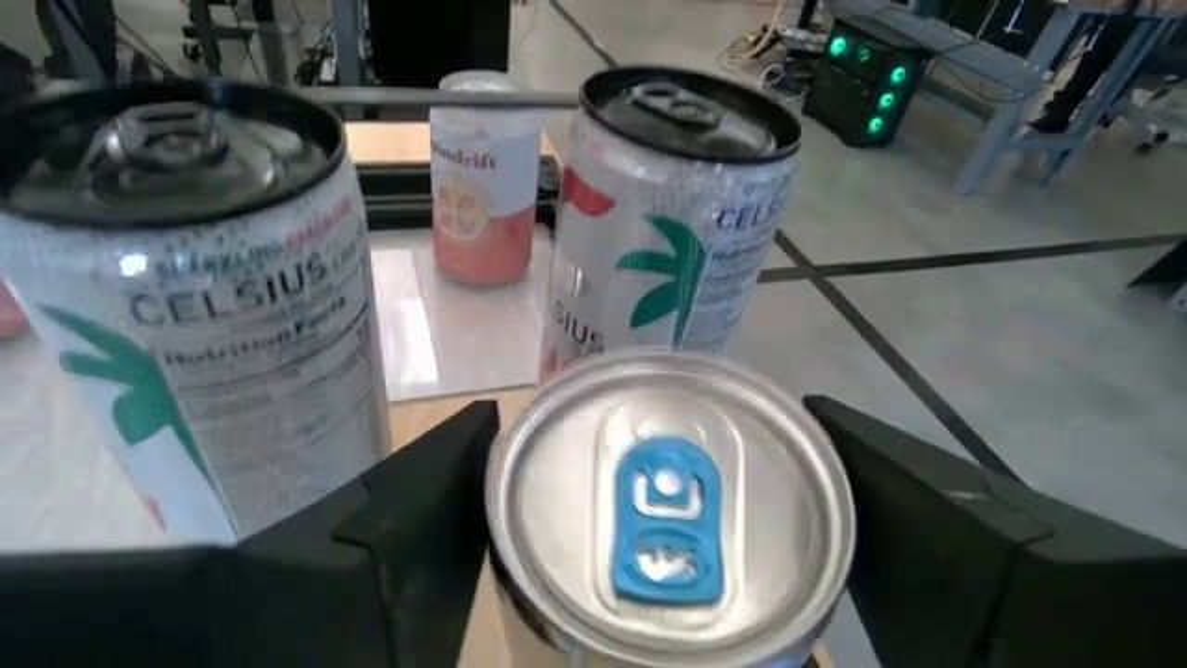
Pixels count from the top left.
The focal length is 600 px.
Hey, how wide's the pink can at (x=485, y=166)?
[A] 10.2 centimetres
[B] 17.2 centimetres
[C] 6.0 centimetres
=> [C]
